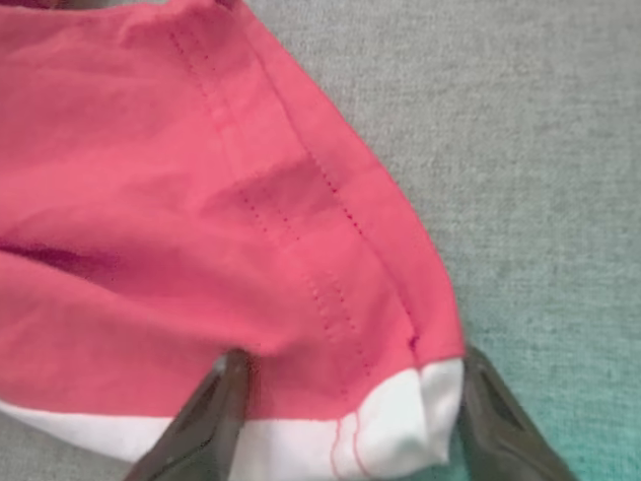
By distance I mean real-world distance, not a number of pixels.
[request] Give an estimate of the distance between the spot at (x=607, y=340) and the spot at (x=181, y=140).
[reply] 10.5 centimetres
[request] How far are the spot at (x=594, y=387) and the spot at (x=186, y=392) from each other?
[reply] 8.0 centimetres
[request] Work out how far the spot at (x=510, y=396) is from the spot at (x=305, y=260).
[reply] 4.9 centimetres
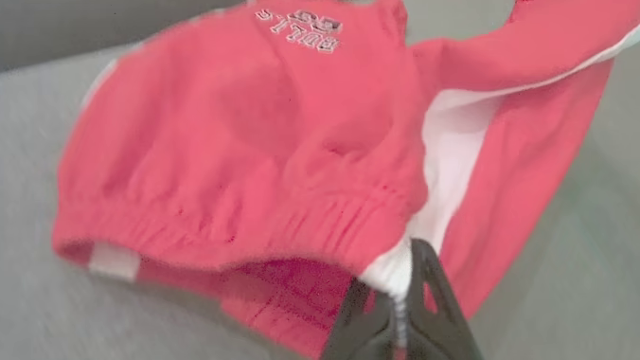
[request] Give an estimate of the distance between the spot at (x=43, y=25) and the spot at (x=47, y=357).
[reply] 28.5 centimetres
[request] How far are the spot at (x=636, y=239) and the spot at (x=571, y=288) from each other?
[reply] 10.9 centimetres
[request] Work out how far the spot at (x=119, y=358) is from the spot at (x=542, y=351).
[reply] 23.2 centimetres
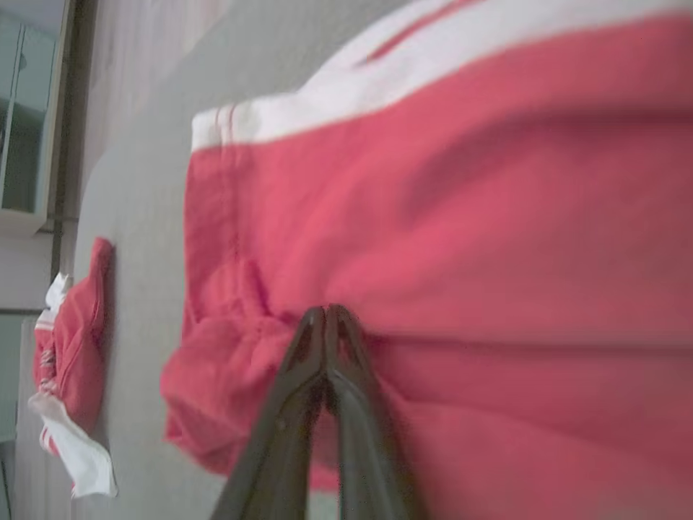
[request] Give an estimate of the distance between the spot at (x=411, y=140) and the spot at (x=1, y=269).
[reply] 236.7 centimetres
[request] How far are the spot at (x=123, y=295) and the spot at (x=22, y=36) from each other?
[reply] 223.3 centimetres
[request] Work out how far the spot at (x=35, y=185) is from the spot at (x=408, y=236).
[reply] 224.7 centimetres
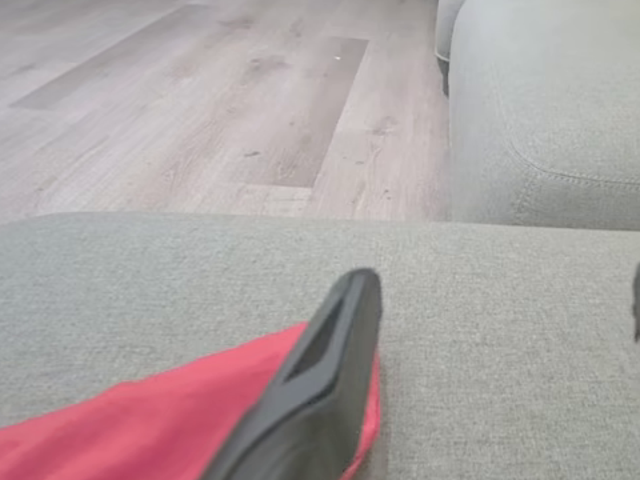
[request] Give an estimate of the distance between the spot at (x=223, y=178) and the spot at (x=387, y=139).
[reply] 40.2 centimetres
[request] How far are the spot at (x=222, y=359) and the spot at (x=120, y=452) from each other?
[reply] 4.8 centimetres
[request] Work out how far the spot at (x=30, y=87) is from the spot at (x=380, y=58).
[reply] 98.4 centimetres
